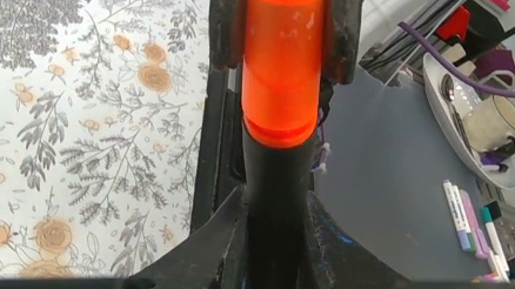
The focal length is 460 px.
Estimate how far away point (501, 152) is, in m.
0.852
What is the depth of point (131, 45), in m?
0.532
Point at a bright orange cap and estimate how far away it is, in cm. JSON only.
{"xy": [285, 44], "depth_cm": 8.2}
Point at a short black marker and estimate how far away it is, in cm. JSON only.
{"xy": [272, 230], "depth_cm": 11.6}
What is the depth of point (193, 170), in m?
0.482
